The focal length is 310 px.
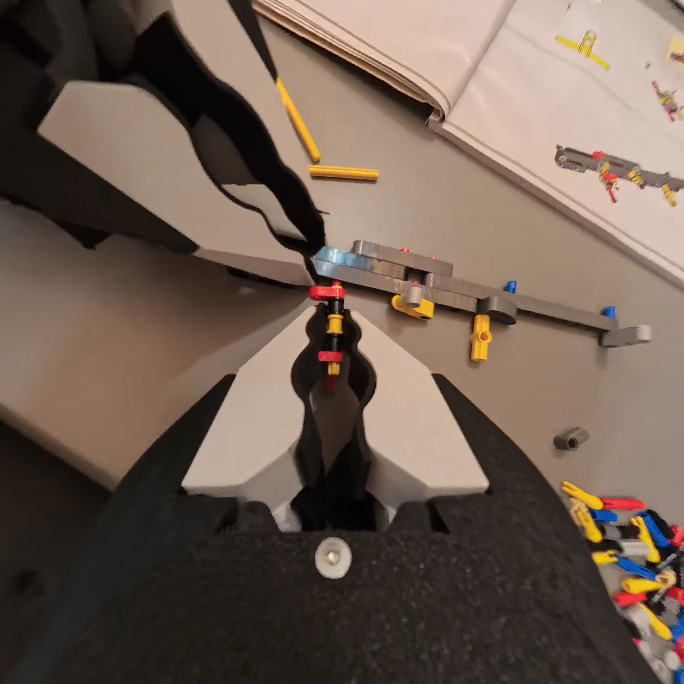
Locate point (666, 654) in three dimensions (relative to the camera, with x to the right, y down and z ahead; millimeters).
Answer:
(162, 156, 151)

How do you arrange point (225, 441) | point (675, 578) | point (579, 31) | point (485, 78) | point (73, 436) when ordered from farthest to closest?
point (579, 31)
point (485, 78)
point (675, 578)
point (73, 436)
point (225, 441)

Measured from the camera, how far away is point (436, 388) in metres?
0.090

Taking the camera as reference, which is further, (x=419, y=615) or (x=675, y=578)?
(x=675, y=578)

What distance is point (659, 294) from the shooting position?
0.635 feet

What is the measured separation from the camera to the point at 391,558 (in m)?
0.049

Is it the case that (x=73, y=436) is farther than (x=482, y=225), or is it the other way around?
(x=482, y=225)

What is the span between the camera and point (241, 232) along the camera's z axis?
0.349ft

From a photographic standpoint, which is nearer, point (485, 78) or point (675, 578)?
point (675, 578)

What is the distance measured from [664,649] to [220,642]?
240mm

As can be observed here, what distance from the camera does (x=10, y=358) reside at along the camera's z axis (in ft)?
0.413

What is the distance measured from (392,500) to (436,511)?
0.012 meters

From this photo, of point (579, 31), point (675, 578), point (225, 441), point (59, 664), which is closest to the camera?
point (59, 664)

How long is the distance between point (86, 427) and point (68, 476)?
19 mm

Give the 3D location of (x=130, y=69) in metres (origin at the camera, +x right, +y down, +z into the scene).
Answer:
(-0.063, -0.081, 0.093)

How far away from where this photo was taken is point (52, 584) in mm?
100

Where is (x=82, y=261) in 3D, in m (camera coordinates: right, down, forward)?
(-0.117, -0.036, 0.137)

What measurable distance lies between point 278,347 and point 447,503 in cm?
7.0

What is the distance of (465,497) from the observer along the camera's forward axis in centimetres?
6.2

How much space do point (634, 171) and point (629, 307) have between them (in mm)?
93

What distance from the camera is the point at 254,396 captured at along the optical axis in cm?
8.7

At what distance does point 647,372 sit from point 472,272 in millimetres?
122

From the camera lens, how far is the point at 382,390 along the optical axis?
8.9cm
